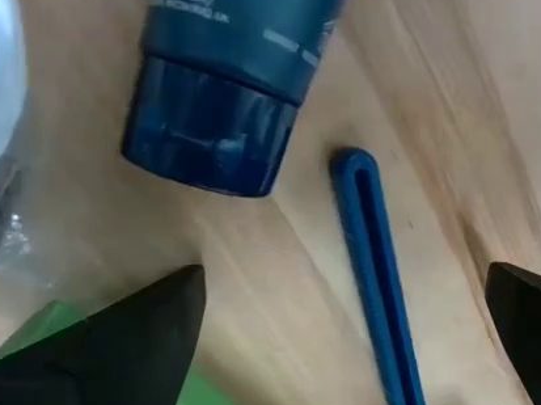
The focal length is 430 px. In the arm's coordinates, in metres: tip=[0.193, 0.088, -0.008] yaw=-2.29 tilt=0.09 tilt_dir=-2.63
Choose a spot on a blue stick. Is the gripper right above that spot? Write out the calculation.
Blue stick: at (376, 296)
Going straight down, the gripper lands at: (353, 278)
Offset right in the image ≈ 0.007 m
Offset up in the image ≈ -0.006 m
Image right, in the arm's axes = (cos(yaw), sin(yaw)) = (cos(-2.29), sin(-2.29)) = (-0.659, -0.752)
Image up, in the arm's axes = (-sin(yaw), cos(yaw)) = (0.752, -0.659)
Move = offset right × image right + offset up × image up = 0.007 × (-0.659, -0.752) + (-0.006) × (0.752, -0.659) = (-0.009, -0.001) m
Goal = tip + move = (0.193, 0.088) + (-0.009, -0.001) = (0.184, 0.087) m
Length of the move = √((-0.009)² + (-0.001)²) = 0.009 m
Lined up (within 0.02 m)? 0.009 < 0.02, so yes
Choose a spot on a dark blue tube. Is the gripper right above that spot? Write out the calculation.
Dark blue tube: at (231, 72)
Going straight down, the gripper lands at: (353, 278)
Offset right in the image ≈ -0.026 m
Offset up in the image ≈ 0.053 m
Image right, in the arm's axes = (cos(yaw), sin(yaw)) = (cos(-2.29), sin(-2.29)) = (-0.659, -0.752)
Image up, in the arm's axes = (-sin(yaw), cos(yaw)) = (0.752, -0.659)
Move = offset right × image right + offset up × image up = -0.026 × (-0.659, -0.752) + 0.053 × (0.752, -0.659) = (0.057, -0.015) m
Goal = tip + move = (0.193, 0.088) + (0.057, -0.015) = (0.250, 0.073) m
Length of the move = √(0.057² + (-0.015)²) = 0.059 m
Lined up (within 0.02 m)? 0.059 ≥ 0.02, so no
